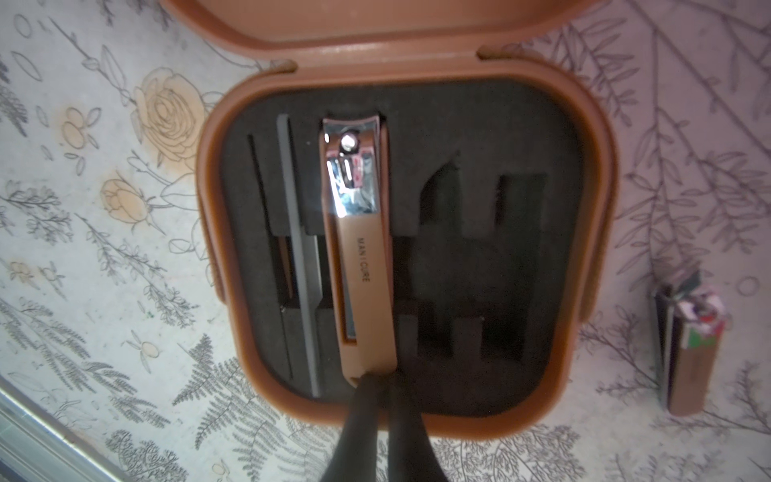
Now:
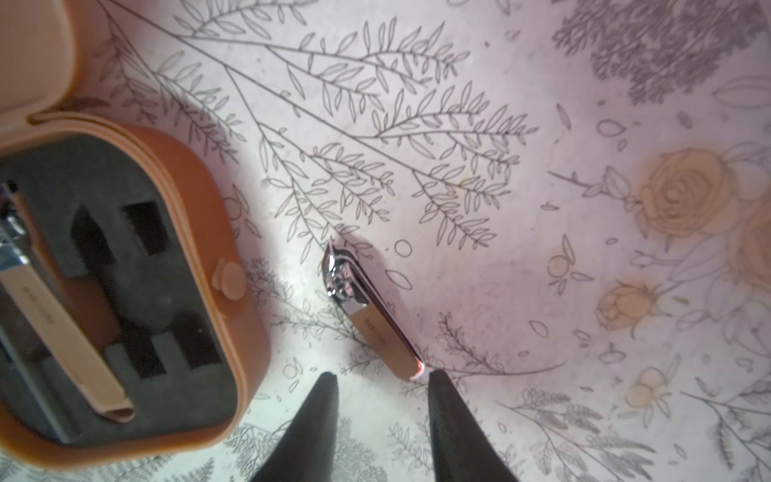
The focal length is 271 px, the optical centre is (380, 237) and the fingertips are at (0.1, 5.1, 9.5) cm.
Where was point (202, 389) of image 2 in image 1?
[483, 383]
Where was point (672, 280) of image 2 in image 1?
out of view
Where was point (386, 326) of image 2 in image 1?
[707, 367]
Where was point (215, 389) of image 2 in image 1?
[498, 386]
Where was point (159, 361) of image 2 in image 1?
[449, 343]
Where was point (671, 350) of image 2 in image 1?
out of view
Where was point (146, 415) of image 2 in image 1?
[404, 390]
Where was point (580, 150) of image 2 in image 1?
out of view
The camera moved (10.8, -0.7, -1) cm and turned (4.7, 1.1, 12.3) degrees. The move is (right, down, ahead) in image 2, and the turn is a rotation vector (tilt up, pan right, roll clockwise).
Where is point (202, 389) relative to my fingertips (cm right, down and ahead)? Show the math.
Same point in image 1: (483, 383)
Lens distortion: small
Corrected for the turn = (483, 383) rotated by (-4.7, -1.1, -12.3) degrees = (514, 385)
Shift in x = 514 - 202 = 312 px
Pixels from centre = 514 - 380 = 134 px
Depth = (focal length * move right - pixels from centre * move ahead) / shift = (271 * 10.8 - 134 * (-1)) / 312 = (2926.8 - (-134)) / 312 = 3060.8 / 312 = 9.8 cm
Right of the camera ≈ -6.5 cm
Down from the camera ≈ 5.2 cm
Offset = (right, down, depth) - fingertips = (-6.5, 5.2, 9.8) - (0.1, 5.1, 9.5) = (-6.6, 0.1, 0.3) cm
Between the fingers? no
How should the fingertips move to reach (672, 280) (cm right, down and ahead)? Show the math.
Same point in image 1: out of view, so can't triangulate
Estimated depth ≈ 9.7 cm
Right of the camera = (x - centre x) * depth / focal length = (672 - 380) * 9.7 / 271 = 10.5 cm
Down from the camera = (y - centre y) * depth / focal length = (280 - 237) * 9.7 / 271 = 1.5 cm
Offset = (right, down, depth) - fingertips = (10.5, 1.5, 9.7) - (0.1, 5.1, 9.5) = (10.4, -3.6, 0.2) cm
Between the fingers? no
